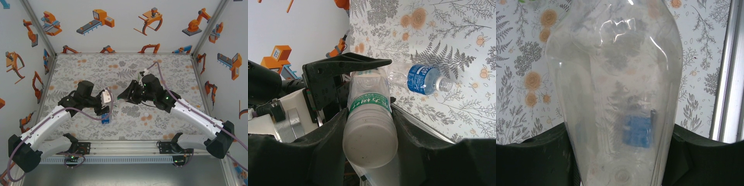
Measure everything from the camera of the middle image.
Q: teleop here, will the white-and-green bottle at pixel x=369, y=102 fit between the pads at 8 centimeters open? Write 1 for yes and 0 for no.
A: 1
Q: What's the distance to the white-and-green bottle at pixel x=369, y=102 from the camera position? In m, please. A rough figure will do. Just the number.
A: 0.13
